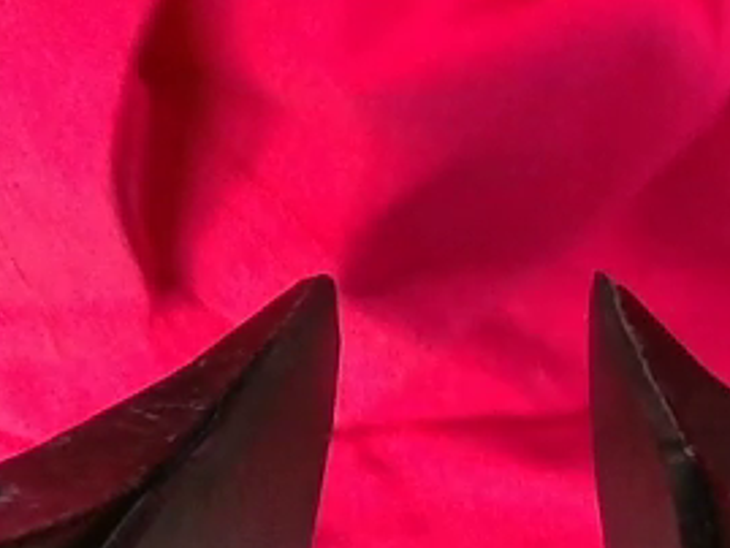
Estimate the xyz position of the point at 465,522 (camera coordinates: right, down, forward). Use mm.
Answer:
(17, 42, 183)

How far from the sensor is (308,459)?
0.13 metres

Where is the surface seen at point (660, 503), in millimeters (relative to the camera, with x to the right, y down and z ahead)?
(22, 17, 79)

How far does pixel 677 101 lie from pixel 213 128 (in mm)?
61

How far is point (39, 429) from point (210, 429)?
102mm

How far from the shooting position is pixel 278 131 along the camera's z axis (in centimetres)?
14.1

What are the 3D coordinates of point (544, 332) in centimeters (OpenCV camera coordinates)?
(2.8, 0.9, 16.4)

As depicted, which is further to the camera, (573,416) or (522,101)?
(573,416)

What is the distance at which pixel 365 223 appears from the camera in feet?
0.48

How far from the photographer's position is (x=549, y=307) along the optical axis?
16.0 centimetres

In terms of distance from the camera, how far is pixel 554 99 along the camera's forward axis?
12.9 cm

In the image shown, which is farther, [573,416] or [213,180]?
[573,416]

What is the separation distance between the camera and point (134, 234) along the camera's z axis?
148 mm

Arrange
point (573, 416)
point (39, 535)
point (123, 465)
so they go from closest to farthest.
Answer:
1. point (39, 535)
2. point (123, 465)
3. point (573, 416)

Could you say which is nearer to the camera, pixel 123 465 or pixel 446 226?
pixel 123 465

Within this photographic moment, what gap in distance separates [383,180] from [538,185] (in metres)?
0.02

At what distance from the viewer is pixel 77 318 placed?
16.3cm

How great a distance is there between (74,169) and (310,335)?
0.115 ft

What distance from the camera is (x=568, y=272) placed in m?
0.16

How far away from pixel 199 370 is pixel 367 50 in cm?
4.3

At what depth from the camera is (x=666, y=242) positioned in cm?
15.0

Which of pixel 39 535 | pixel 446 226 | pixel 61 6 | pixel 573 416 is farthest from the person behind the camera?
pixel 573 416

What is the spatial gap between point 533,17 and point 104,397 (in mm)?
96
